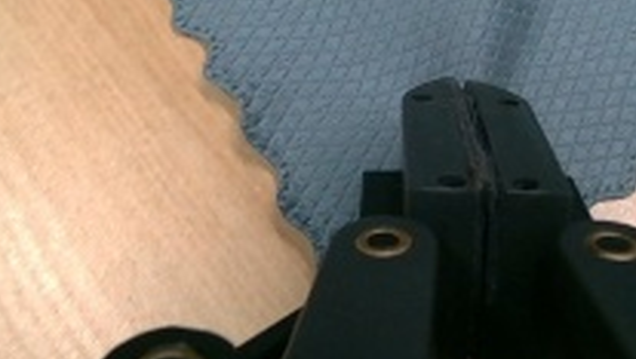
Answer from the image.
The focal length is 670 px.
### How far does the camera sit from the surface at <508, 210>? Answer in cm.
The camera is 7.3 centimeters from the surface at <508, 210>.

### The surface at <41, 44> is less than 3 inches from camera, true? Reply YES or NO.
NO

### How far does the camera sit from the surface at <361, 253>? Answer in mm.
I'd say 69 millimeters.

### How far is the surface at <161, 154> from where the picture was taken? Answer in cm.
Roughly 11.7 centimeters.

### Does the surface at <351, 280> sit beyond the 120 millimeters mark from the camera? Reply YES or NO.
NO

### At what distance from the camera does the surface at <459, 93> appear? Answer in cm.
Depth: 9.6 centimeters.

